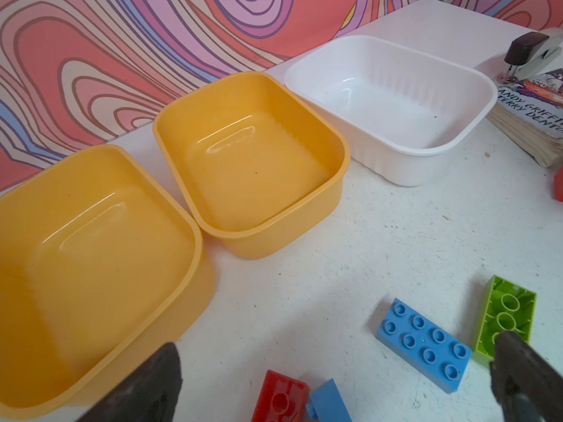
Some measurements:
Which half of the frame is the worse place to drop a tool that must not touch the studs-up blue brick seen at 423,345, right or left?
[A] left
[B] right
-> B
Would taping a card over the right half of the image leave the studs-up blue brick seen at 423,345 mostly uncovered?
[A] yes
[B] no
-> B
